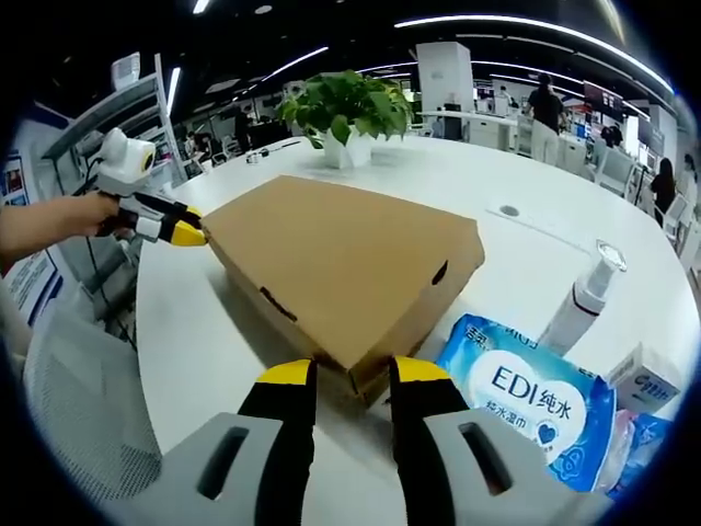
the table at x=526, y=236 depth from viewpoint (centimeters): 28.5
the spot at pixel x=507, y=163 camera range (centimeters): 56.8
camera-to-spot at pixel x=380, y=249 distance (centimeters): 15.1
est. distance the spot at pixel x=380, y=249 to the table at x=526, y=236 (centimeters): 28.8
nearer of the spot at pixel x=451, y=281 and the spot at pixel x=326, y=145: spot at pixel x=451, y=281
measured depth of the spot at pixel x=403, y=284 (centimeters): 12.6
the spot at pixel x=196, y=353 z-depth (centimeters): 20.5
